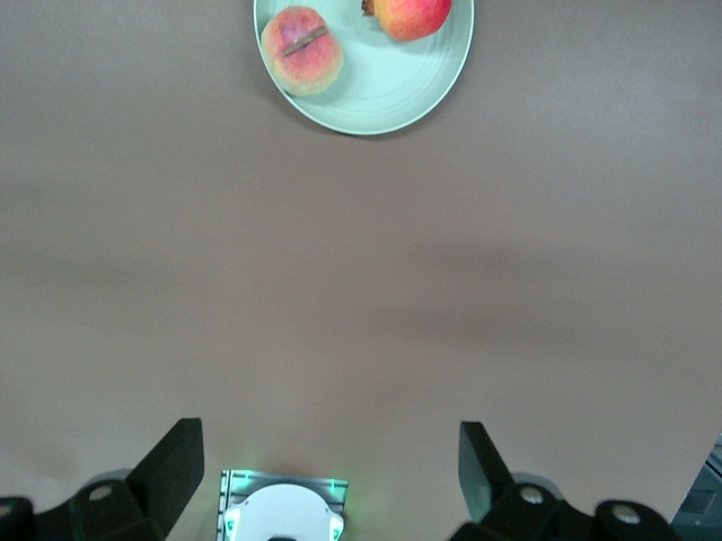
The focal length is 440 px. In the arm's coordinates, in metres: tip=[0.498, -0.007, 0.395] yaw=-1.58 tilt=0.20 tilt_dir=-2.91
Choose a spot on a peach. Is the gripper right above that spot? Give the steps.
Peach: pixel (301, 51)
Going straight down, the gripper lands at: (335, 222)
Error right in the image ≈ -0.027 m
Error up in the image ≈ 0.180 m
Image right, in the arm's axes = (cos(yaw), sin(yaw)) = (cos(-1.58), sin(-1.58)) = (-0.009, -1.000)
Image up, in the arm's axes = (-sin(yaw), cos(yaw)) = (1.000, -0.009)
Move = error right · image right + error up · image up = -0.027 · (-0.009, -1.000) + 0.180 · (1.000, -0.009) = (0.180, 0.025) m
Goal = tip + move = (0.498, -0.007) + (0.180, 0.025) = (0.678, 0.018) m
Length of the move = √(0.180² + 0.025²) = 0.182 m
Lined up (within 0.02 m)? 0.182 ≥ 0.02, so no
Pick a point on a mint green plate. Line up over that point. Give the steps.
Mint green plate: pixel (392, 81)
Going straight down, the gripper lands at: (335, 222)
Error right in the image ≈ 0.067 m
Error up in the image ≈ 0.159 m
Image right, in the arm's axes = (cos(yaw), sin(yaw)) = (cos(-1.58), sin(-1.58)) = (-0.009, -1.000)
Image up, in the arm's axes = (-sin(yaw), cos(yaw)) = (1.000, -0.009)
Move = error right · image right + error up · image up = 0.067 · (-0.009, -1.000) + 0.159 · (1.000, -0.009) = (0.158, -0.068) m
Goal = tip + move = (0.498, -0.007) + (0.158, -0.068) = (0.656, -0.075) m
Length of the move = √(0.158² + (-0.068)²) = 0.172 m
Already lined up (within 0.02 m)? 0.172 ≥ 0.02, so no
